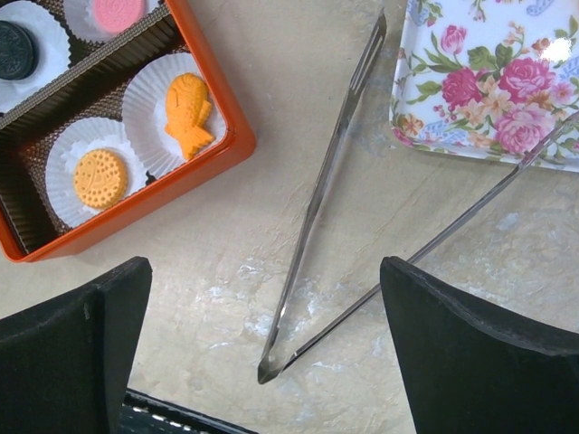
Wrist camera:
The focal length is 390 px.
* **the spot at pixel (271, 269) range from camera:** 0.304 m.
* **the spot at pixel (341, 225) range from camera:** 0.295 m.
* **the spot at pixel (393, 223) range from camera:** 0.289 m.
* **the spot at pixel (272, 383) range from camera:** 0.307 m.
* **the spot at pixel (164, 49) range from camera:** 0.295 m.
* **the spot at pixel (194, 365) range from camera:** 0.317 m.
